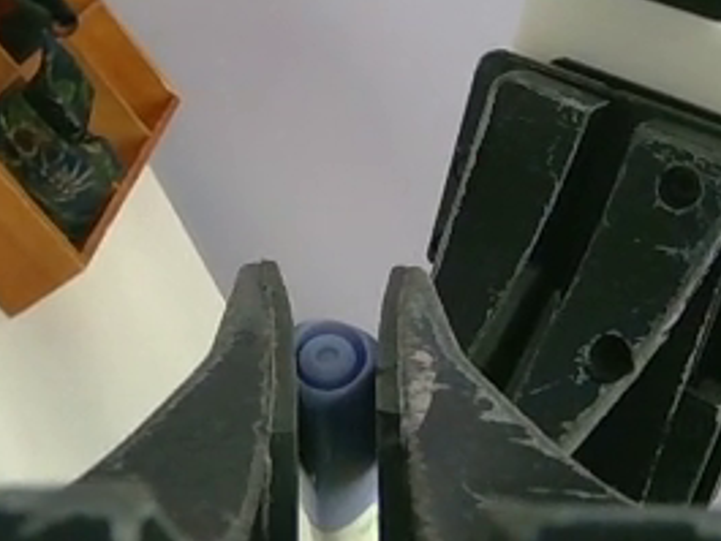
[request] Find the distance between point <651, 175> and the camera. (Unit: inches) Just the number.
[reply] 7.4
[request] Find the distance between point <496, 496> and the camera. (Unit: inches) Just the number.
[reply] 3.0
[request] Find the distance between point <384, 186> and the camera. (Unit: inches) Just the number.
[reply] 31.0
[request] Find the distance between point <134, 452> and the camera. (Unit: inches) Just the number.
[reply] 3.5
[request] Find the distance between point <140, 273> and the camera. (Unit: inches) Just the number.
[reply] 26.1
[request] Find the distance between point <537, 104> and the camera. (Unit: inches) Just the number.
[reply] 7.8
